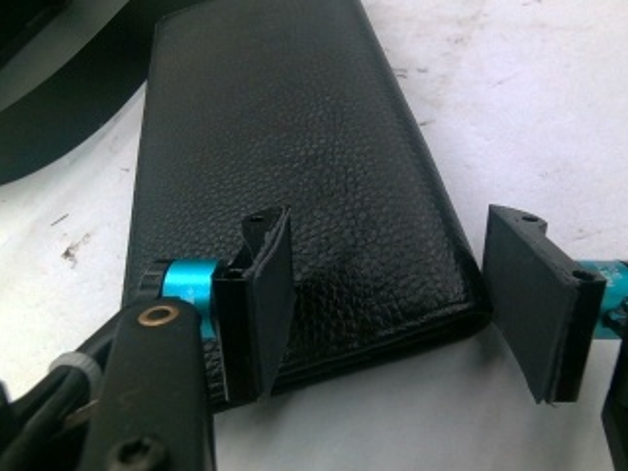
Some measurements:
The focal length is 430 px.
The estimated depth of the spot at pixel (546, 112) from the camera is 12.8 cm.
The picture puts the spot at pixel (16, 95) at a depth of 26.5 cm.
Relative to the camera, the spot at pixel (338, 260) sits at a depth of 10.8 cm.
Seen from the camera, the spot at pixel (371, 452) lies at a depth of 9.9 cm.
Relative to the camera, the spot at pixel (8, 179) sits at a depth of 21.6 cm.
